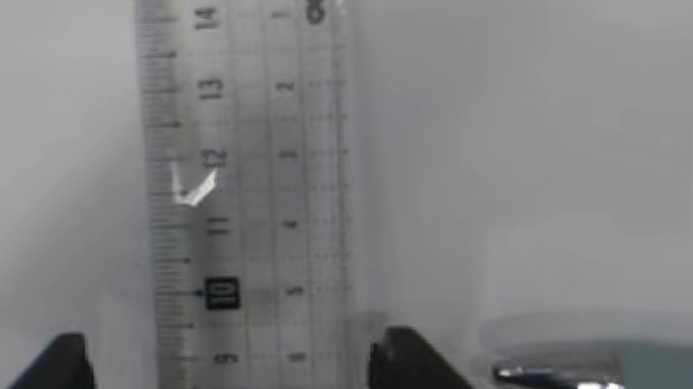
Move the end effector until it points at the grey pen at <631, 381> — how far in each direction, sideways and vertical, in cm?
Right 5.6 centimetres, down 0.1 centimetres.

